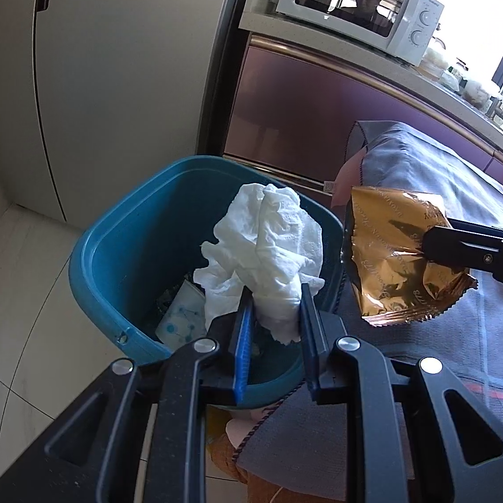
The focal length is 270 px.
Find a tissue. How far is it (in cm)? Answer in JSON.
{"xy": [267, 247], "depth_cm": 11.2}
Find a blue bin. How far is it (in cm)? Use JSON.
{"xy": [144, 243], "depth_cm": 25.2}
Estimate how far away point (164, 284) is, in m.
0.328
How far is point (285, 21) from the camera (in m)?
0.457
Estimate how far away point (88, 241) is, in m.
0.167
